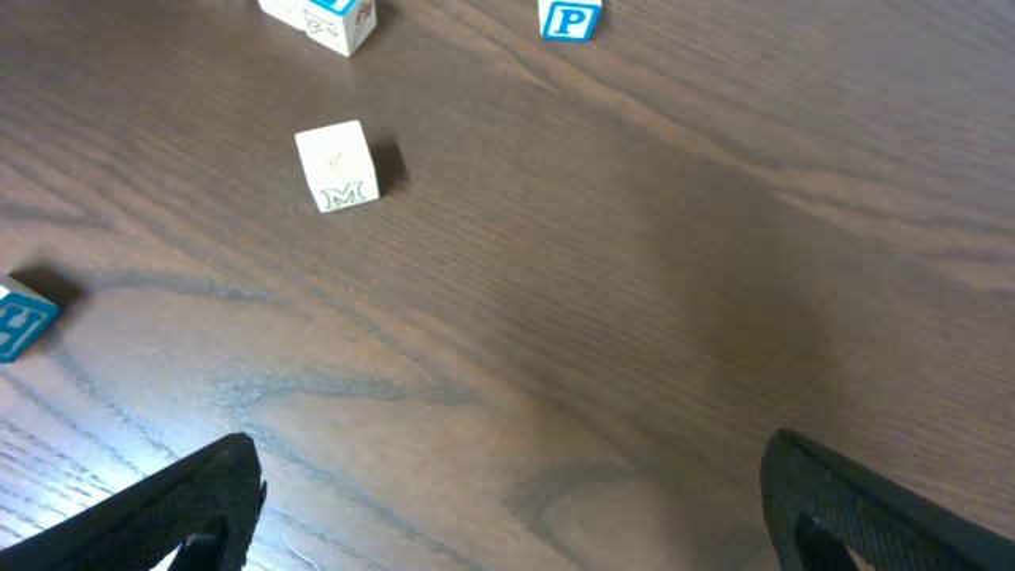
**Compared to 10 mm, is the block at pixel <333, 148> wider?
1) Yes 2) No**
1

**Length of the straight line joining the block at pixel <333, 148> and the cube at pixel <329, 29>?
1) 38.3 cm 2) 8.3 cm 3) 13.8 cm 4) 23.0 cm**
2

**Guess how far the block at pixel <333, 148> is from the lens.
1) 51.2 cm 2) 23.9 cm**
2

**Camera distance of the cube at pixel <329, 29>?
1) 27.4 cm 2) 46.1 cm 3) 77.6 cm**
1

